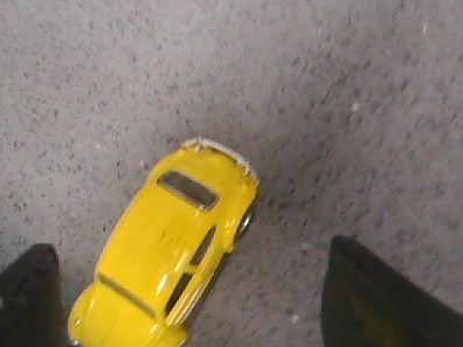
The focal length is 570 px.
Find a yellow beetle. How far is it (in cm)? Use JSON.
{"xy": [187, 219], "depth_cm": 22.9}
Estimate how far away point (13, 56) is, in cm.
31.8
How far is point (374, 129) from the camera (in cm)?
25.4
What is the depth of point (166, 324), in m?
0.234
